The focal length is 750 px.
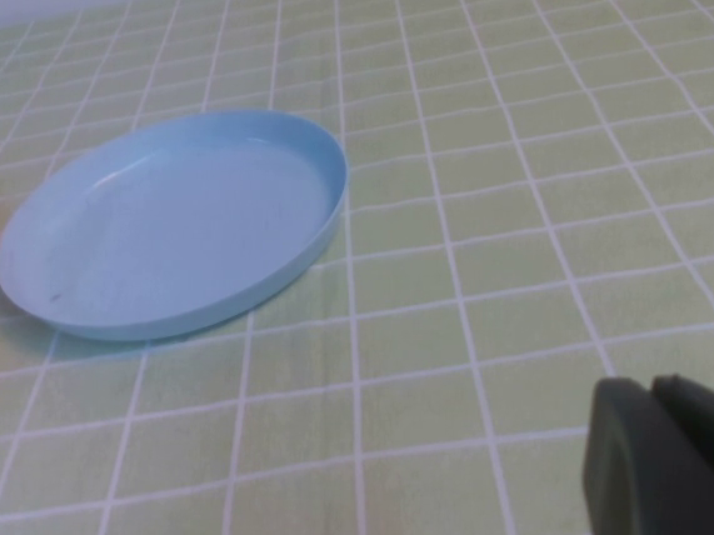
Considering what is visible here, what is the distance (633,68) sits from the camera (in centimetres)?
46.7

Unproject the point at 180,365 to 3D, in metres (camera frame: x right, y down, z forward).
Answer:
(-0.076, 0.042, 0.321)

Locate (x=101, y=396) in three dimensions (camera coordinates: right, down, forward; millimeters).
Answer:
(-106, 54, 313)

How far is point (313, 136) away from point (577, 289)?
17.7cm

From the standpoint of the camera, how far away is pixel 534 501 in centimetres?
25.3

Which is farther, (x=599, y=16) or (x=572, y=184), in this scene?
(x=599, y=16)

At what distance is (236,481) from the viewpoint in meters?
0.274

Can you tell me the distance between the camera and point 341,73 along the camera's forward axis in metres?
0.514

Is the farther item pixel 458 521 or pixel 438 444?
pixel 438 444

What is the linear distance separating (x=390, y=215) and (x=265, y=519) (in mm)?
176

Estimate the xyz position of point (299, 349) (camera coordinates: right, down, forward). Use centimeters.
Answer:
(-2.5, 3.5, 32.0)

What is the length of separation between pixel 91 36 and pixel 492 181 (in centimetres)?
40.2

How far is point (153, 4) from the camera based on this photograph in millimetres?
671

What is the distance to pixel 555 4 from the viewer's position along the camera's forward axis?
552mm

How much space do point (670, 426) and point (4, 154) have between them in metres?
0.490

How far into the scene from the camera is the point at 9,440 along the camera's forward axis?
30.2cm

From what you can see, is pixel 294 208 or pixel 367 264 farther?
pixel 294 208

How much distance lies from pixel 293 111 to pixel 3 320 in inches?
8.53

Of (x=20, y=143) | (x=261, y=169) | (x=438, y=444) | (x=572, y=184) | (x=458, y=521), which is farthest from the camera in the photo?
(x=20, y=143)

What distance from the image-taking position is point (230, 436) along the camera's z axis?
289 mm

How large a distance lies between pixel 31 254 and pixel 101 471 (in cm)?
15.5

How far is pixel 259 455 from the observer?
28.1cm

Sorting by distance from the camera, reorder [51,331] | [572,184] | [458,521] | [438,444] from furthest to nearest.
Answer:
[572,184]
[51,331]
[438,444]
[458,521]
